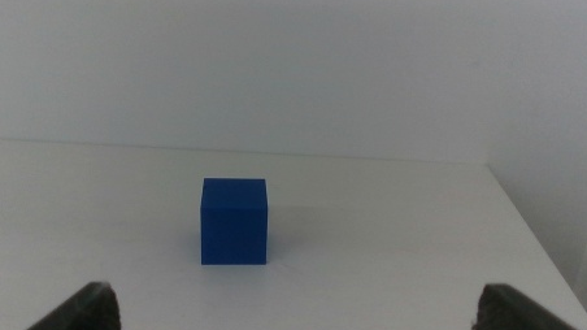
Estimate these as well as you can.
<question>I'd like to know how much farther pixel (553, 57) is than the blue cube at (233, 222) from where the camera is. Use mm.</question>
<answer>approx. 187 mm</answer>
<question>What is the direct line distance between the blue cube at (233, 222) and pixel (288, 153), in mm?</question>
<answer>approx. 246 mm</answer>
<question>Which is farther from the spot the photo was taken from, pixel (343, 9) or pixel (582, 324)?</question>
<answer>pixel (343, 9)</answer>
